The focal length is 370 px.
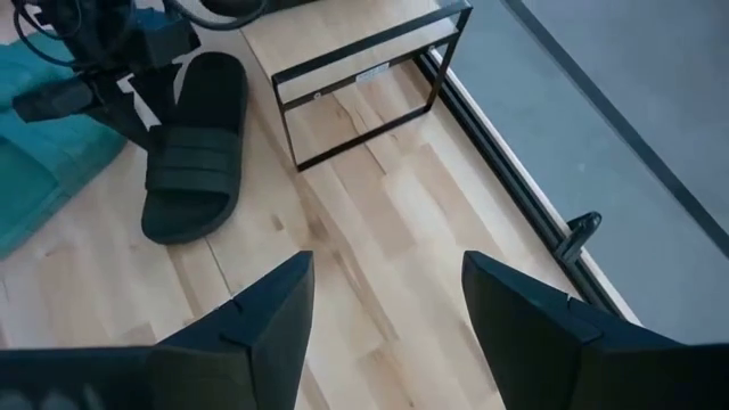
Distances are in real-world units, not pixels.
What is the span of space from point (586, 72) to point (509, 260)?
5.081 ft

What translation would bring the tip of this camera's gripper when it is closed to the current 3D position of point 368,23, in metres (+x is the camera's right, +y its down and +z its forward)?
(-0.004, -0.204, 0.266)

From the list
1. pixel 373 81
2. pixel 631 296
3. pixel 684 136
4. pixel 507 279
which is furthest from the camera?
pixel 684 136

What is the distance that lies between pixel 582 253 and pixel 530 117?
120.8 centimetres

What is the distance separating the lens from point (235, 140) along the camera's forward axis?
1.417 ft

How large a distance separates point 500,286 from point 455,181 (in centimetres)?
41.9

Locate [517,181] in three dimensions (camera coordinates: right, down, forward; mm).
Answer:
(202, -32, 482)

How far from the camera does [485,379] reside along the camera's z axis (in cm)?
41.1

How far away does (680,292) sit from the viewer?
1305 millimetres

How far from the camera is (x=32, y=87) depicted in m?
0.436

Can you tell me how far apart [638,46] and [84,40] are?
6.960 ft

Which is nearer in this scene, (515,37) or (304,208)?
(304,208)

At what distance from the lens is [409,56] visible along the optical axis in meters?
0.376

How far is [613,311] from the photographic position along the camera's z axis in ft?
1.446

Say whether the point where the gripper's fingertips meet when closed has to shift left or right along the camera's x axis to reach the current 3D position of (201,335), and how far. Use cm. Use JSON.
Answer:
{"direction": "left", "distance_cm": 3.6}

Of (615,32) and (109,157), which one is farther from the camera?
(615,32)

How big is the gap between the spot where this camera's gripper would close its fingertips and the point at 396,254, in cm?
34.6

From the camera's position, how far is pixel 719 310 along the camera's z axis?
129.5 centimetres

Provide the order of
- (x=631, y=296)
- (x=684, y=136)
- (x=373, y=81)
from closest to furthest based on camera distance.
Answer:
(x=373, y=81)
(x=631, y=296)
(x=684, y=136)

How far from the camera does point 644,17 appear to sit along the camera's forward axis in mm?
1746

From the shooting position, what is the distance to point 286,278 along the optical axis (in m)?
0.083

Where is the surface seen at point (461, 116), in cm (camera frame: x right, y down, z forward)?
(13.8, -12.4, 51.3)

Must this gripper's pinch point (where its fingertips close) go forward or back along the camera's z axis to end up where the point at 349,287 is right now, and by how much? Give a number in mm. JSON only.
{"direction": "forward", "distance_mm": 325}

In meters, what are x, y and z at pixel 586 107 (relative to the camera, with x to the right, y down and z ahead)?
(0.944, -0.415, 1.551)

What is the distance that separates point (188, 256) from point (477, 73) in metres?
1.460

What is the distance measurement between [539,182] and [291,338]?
1499 millimetres

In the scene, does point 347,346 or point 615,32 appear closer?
point 347,346
